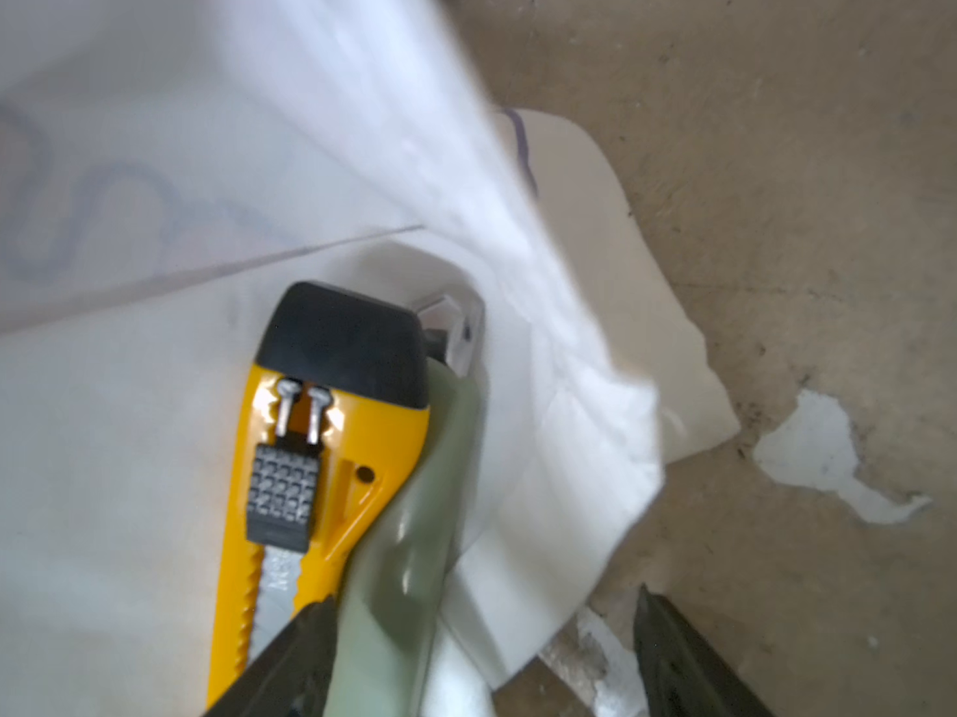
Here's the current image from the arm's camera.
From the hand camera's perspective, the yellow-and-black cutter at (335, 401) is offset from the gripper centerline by 4 cm up.
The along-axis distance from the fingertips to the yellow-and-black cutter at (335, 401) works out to 2 cm.
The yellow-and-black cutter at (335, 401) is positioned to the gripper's left.
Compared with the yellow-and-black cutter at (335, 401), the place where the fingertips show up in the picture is lower.
